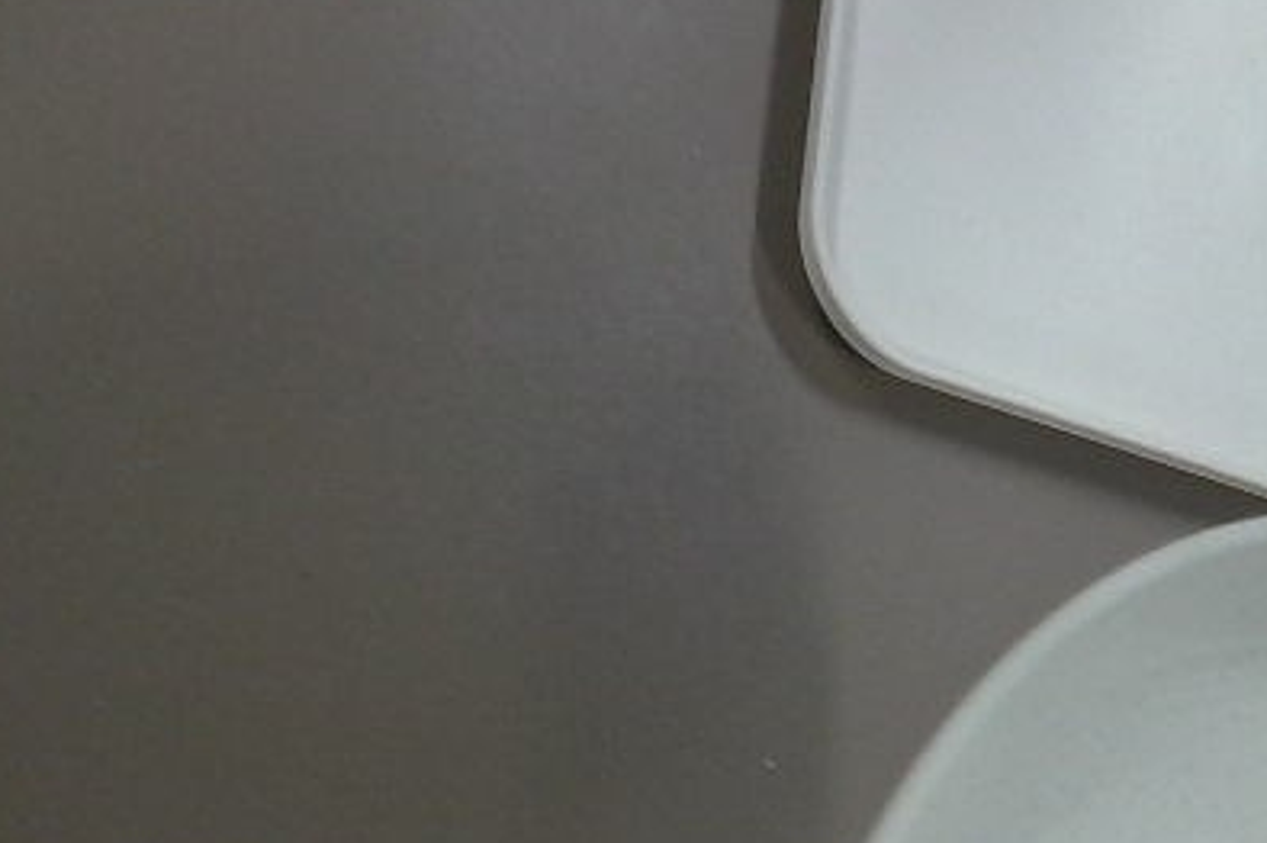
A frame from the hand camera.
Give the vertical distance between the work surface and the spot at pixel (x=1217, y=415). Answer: 0 mm
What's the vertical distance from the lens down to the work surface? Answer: 279 mm
